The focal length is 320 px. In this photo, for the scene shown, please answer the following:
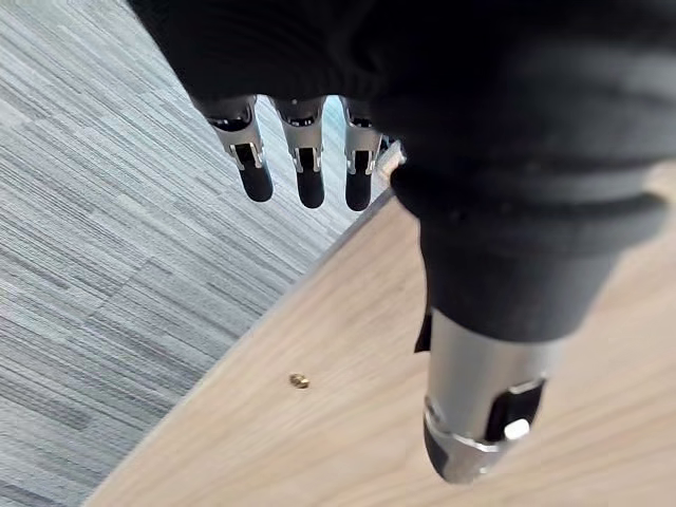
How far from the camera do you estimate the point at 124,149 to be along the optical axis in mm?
1043

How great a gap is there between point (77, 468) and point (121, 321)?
0.941 feet

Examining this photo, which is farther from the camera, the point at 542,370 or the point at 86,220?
the point at 86,220

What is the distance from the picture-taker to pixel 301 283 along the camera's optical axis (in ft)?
0.439

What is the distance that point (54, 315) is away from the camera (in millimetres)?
635

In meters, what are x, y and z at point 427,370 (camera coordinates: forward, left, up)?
(0.123, -0.031, -0.041)

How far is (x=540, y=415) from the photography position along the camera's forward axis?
114 millimetres

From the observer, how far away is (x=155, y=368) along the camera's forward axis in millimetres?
699

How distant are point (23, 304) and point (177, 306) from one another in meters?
0.282

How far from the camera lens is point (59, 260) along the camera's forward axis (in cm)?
70.4

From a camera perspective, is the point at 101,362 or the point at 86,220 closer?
the point at 101,362

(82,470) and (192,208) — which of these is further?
(192,208)

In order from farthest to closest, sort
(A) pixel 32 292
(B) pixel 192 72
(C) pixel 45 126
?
(C) pixel 45 126 → (A) pixel 32 292 → (B) pixel 192 72

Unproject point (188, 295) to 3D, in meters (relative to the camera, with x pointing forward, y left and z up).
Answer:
(0.856, 0.422, -0.088)

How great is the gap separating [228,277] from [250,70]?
0.984 m

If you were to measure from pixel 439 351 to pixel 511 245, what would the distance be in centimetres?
2.8

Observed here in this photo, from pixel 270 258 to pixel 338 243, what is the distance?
42.99 inches

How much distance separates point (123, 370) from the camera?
0.656 m

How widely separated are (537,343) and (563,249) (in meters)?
0.017

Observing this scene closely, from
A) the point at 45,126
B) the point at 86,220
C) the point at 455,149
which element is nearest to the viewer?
the point at 455,149

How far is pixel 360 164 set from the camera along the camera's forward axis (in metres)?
0.176

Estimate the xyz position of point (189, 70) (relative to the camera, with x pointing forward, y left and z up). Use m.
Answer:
(0.069, 0.034, 0.041)

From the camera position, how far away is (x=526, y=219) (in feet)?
0.149
